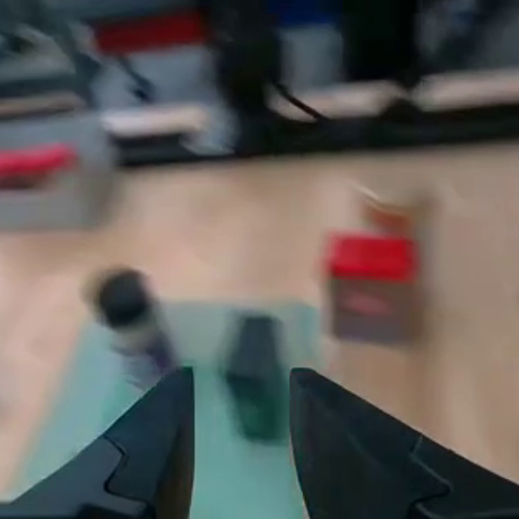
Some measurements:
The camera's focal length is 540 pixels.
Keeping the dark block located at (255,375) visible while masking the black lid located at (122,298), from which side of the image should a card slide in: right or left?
Left
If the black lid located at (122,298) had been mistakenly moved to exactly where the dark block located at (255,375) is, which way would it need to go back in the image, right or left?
Left
